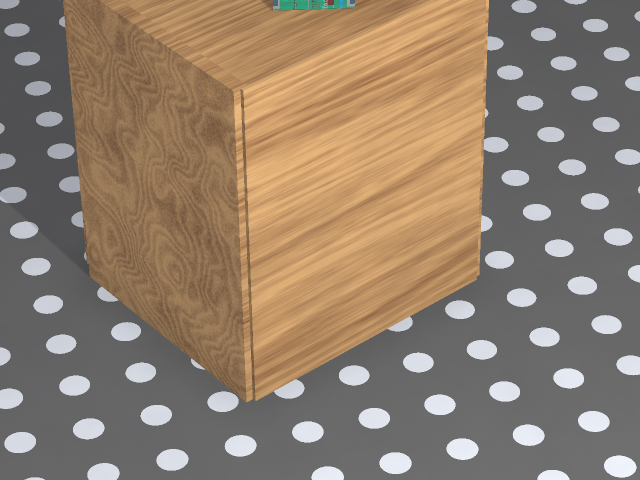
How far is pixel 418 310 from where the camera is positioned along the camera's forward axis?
78.51 inches

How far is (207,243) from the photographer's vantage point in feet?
6.065

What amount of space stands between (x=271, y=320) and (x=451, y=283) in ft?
0.670

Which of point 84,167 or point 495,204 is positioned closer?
point 84,167

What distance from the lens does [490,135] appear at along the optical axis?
7.223 ft

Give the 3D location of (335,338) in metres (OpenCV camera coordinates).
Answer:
(0.013, 0.081, 1.937)

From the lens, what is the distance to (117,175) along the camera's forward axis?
6.304 feet

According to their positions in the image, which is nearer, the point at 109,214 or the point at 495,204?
the point at 109,214

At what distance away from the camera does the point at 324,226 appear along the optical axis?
1.860m

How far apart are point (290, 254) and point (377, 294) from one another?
0.410ft

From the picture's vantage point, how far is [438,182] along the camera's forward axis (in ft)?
6.331

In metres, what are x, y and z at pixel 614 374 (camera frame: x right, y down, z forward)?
(0.240, 0.109, 1.927)

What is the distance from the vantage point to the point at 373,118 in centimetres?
183.7

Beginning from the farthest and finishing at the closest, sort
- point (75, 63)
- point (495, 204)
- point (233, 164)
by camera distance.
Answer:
point (495, 204) > point (75, 63) > point (233, 164)

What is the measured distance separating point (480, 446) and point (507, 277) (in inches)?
8.57

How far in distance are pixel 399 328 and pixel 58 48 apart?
0.547 metres

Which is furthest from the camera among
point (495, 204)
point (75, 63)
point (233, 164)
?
point (495, 204)

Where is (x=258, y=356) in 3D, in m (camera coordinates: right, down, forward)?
(-0.049, 0.093, 1.882)

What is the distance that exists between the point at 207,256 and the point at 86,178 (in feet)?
0.544

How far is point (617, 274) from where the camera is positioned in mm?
2032

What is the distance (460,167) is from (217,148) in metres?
0.252

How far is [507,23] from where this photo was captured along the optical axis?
2358mm
